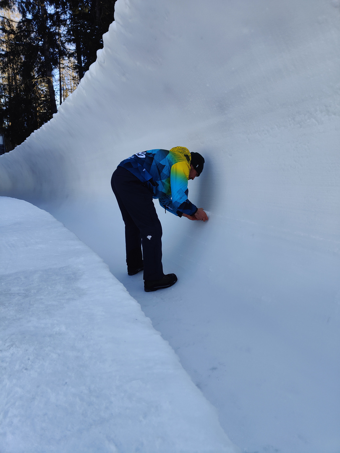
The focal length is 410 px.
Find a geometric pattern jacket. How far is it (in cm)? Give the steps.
Pixel: (165, 176)
Edges: (142, 152), (196, 211)
Apparent size = √((196 − 142)² + (211 − 152)²) = 80 px
Physical size ≈ 73.3 cm
Depth = focal length × physical size / apparent size = 410 × 73.3 / 80 = 375.7 cm
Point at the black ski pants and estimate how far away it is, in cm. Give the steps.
Pixel: (139, 224)
Edges: (122, 166), (153, 279)
Apparent size = √((153 − 122)² + (279 − 166)²) = 117 px
Physical size ≈ 106.9 cm
Depth = focal length × physical size / apparent size = 410 × 106.9 / 117 = 374.6 cm
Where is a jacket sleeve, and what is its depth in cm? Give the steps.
Pixel: (180, 190)
Edges: (177, 162), (182, 213)
Apparent size = √((182 − 177)² + (213 − 162)²) = 51 px
Physical size ≈ 44.8 cm
Depth = focal length × physical size / apparent size = 410 × 44.8 / 51 = 360.2 cm
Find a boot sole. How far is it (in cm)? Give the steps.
Pixel: (159, 287)
Edges: (145, 290), (176, 280)
Apparent size = √((176 − 145)² + (290 − 280)²) = 33 px
Physical size ≈ 30.2 cm
Depth = focal length × physical size / apparent size = 410 × 30.2 / 33 = 375.2 cm
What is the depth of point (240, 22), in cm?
303.7
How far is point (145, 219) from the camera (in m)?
3.729
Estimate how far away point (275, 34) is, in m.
2.891
